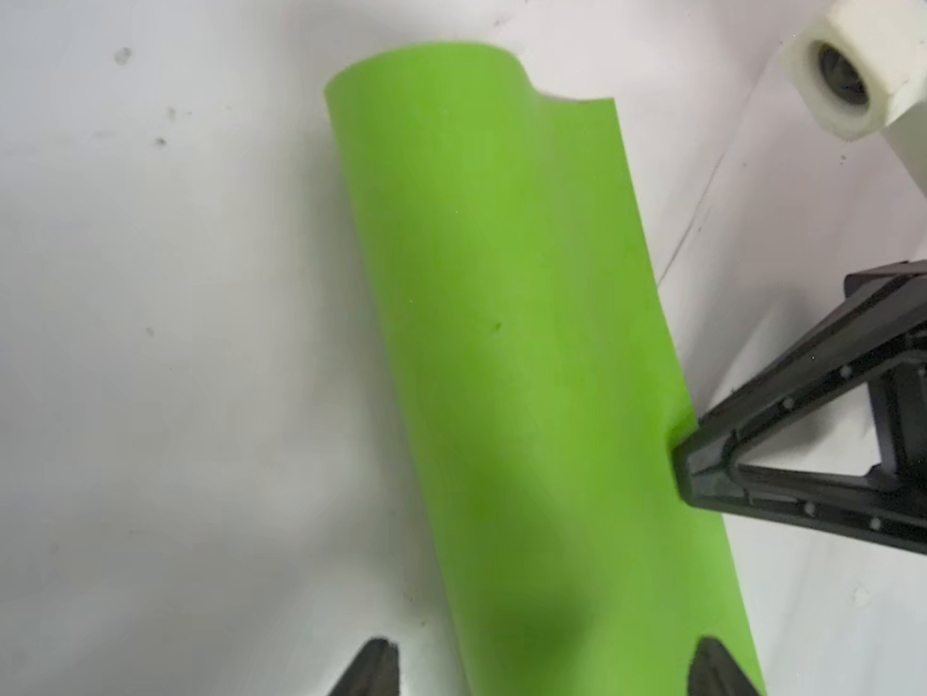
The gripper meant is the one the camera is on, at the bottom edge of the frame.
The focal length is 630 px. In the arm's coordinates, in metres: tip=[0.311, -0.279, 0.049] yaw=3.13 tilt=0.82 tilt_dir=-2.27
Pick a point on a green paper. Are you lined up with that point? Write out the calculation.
Green paper: pixel (588, 571)
Going straight down, the gripper lands at: (470, 643)
Gap right in the picture: about 0.016 m
Gap up in the picture: about 0.012 m
Picture right, in the arm's axes = (cos(yaw), sin(yaw)) = (cos(3.13), sin(3.13)) = (-1.000, 0.012)
Picture up, in the arm's axes = (-sin(yaw), cos(yaw)) = (-0.012, -1.000)
Move = gap right * picture right + gap up * picture up = 0.016 * (-1.000, 0.012) + 0.012 * (-0.012, -1.000) = (-0.016, -0.012) m
New position = tip + move = (0.311, -0.279) + (-0.016, -0.012) = (0.295, -0.291) m
Distance to move = sqrt((-0.016)^2 + (-0.012)^2) = 0.02000 m
Lined up (within 0.02 m)? 0.02000 >= 0.02, so no
